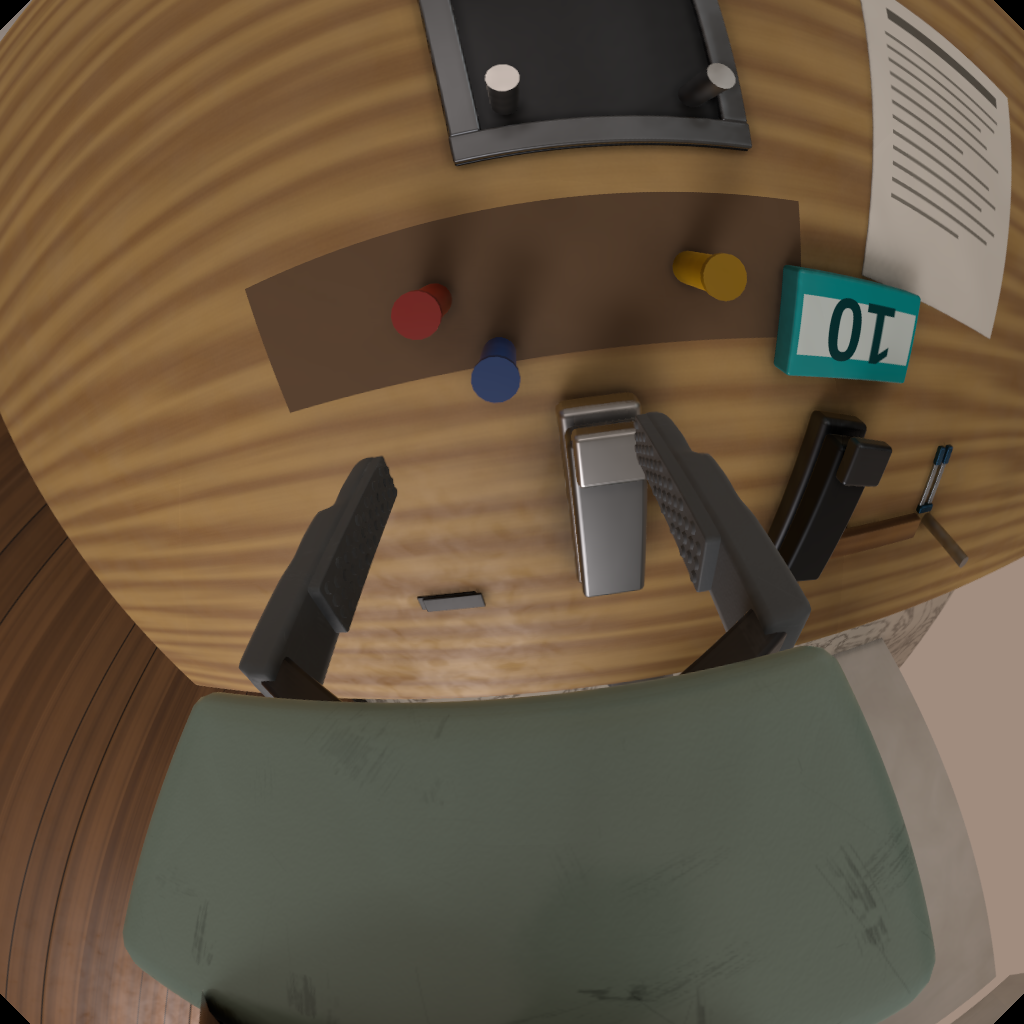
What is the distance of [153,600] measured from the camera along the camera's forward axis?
1.407ft

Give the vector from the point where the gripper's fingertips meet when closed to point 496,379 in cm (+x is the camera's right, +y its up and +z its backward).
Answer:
(-0.7, 5.1, -8.0)

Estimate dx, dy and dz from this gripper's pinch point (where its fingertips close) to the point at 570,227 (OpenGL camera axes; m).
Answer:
(0.035, 0.148, -0.074)

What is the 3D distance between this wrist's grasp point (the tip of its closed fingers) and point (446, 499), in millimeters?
198

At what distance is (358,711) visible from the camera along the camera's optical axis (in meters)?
0.043

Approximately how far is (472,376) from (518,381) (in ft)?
0.079

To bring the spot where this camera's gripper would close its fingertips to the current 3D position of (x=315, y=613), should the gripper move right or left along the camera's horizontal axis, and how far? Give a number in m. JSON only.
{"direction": "left", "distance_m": 0.044}

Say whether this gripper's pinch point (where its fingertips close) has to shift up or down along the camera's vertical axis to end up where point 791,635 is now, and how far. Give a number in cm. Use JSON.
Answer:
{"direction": "down", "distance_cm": 3.9}

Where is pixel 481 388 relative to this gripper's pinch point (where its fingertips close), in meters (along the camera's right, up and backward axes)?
(-0.015, 0.047, -0.083)

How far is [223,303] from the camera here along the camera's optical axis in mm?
225

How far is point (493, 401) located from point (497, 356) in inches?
0.99

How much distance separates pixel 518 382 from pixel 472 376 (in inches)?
0.96

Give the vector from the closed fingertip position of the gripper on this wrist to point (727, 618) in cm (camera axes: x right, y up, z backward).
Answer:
(4.4, -4.0, 5.8)

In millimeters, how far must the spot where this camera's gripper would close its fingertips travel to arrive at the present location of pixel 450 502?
199

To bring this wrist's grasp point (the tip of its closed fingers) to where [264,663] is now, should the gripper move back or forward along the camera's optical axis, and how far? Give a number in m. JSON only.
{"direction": "back", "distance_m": 0.065}

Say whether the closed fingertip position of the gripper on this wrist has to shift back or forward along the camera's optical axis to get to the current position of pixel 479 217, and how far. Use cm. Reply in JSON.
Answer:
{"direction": "forward", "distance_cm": 7.1}

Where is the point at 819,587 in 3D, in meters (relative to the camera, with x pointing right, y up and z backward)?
(0.354, -0.087, -0.393)

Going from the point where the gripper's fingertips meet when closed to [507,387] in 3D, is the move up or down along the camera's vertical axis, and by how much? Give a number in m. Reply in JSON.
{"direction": "up", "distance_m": 0.047}

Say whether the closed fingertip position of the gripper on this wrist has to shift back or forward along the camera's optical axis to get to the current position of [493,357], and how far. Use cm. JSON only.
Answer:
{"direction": "forward", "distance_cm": 7.3}

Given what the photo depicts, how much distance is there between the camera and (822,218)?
182 mm
